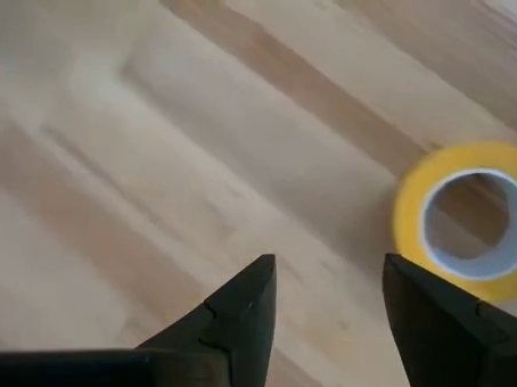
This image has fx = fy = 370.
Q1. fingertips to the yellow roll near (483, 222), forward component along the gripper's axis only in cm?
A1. 4.9

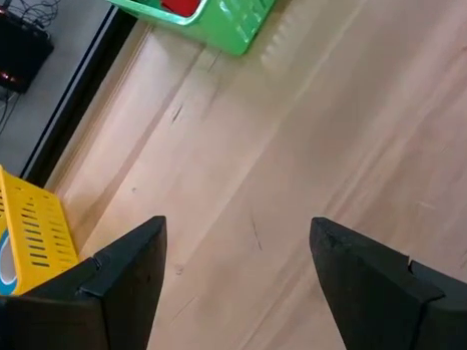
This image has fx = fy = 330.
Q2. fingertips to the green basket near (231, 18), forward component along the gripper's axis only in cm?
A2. 9.9

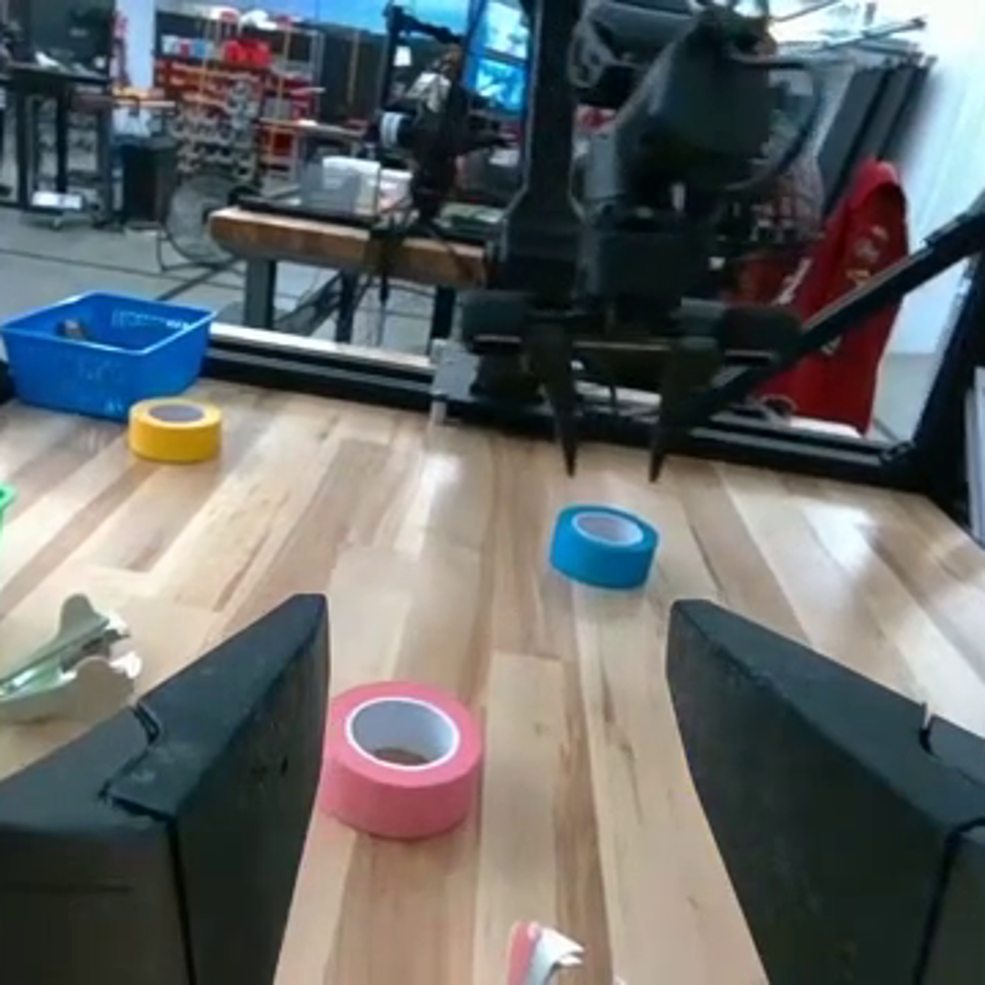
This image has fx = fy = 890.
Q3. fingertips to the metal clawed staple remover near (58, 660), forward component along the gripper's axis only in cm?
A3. 21.9

